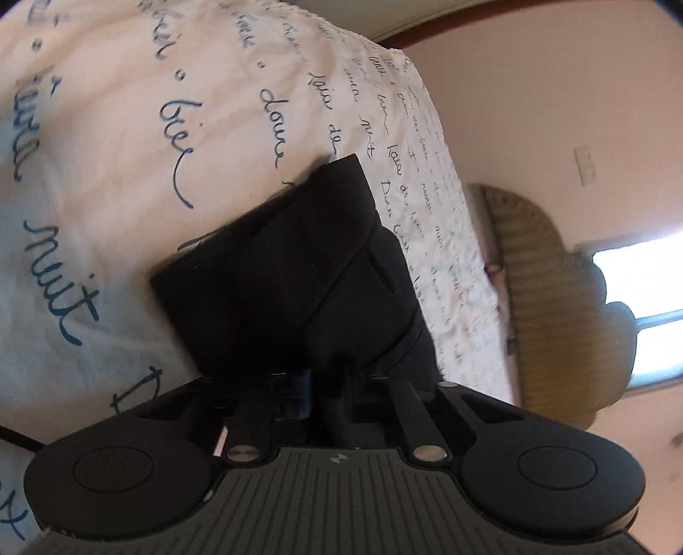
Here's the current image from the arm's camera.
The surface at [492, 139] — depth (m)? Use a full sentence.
The camera is separated from the surface at [492, 139] by 1.151 meters.
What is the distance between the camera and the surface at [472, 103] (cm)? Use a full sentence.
The surface at [472, 103] appears at a camera distance of 111.7 centimeters.
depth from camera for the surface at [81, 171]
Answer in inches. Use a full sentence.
The distance between the lens and the surface at [81, 171] is 3.0 inches.
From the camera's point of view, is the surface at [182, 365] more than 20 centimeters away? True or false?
False
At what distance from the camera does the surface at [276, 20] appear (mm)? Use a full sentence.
Along the camera's viewing axis, the surface at [276, 20] is 169 millimeters out.
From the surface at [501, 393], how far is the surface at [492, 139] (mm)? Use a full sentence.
A string stretched from the surface at [501, 393] to the surface at [492, 139] would measure 1034 millimeters.
